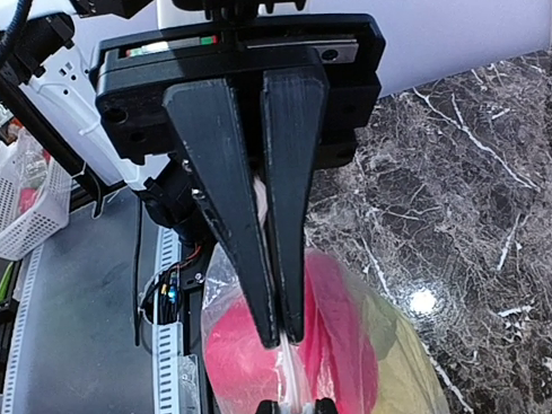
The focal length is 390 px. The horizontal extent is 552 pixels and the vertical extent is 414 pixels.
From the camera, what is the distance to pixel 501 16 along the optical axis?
56.5 centimetres

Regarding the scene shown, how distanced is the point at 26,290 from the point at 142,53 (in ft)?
2.527

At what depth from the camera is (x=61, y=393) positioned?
19.43 inches

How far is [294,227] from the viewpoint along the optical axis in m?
0.107

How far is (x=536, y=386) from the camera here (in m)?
0.293

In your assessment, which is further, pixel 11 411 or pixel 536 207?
pixel 11 411

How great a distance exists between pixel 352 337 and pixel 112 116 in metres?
0.116

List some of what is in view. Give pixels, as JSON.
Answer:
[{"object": "bag", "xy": [419, 401]}]

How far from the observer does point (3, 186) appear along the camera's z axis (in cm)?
84.8

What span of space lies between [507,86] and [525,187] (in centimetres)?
22.1

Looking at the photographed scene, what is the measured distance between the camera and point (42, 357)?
1.817ft

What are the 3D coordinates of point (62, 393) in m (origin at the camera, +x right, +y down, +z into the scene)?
(-0.336, 0.285, 0.493)

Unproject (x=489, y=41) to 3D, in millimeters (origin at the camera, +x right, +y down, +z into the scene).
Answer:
(393, -314, 601)

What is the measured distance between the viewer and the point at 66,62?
14.48 inches

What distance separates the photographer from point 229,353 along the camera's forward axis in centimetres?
14.7

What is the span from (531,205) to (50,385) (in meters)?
0.754

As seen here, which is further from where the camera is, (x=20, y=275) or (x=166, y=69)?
(x=20, y=275)

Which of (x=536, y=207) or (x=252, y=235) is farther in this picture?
(x=536, y=207)
